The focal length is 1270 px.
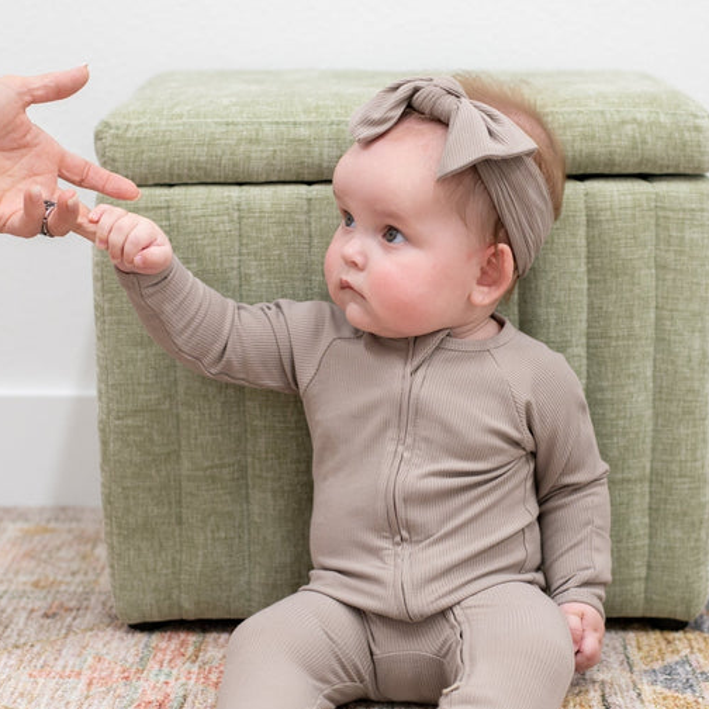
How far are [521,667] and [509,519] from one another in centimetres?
16

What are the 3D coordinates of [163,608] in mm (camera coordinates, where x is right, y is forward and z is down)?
(-203, 1343, 270)

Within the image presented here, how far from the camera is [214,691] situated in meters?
1.22

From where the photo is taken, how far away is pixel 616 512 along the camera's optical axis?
1320 millimetres

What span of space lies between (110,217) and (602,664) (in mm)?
659

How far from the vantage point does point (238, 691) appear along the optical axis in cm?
108

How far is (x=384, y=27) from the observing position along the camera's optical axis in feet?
5.48

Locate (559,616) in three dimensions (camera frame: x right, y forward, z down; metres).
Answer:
(0.19, 1.16, 0.24)

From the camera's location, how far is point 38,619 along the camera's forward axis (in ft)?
4.56

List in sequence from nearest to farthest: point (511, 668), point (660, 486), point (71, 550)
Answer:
1. point (511, 668)
2. point (660, 486)
3. point (71, 550)

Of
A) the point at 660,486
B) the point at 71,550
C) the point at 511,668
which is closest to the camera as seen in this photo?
the point at 511,668

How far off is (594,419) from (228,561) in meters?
0.41

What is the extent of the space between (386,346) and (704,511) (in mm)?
393

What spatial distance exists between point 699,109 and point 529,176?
0.80 ft

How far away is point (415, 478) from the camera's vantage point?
1181 millimetres

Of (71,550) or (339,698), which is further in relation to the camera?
(71,550)

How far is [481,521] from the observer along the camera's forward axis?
3.93 feet

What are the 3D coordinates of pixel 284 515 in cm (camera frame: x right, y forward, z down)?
(-7, 132, 17)

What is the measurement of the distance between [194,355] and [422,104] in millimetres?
315

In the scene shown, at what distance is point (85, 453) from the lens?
5.79 feet

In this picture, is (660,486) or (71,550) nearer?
(660,486)

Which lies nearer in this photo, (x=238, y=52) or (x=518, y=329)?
(x=518, y=329)

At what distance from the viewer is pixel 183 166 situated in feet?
4.09
